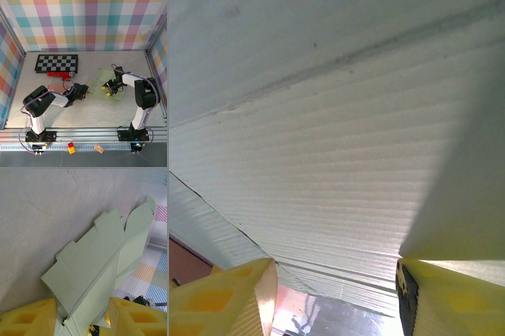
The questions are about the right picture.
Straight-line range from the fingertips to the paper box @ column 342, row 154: 0.045 m.
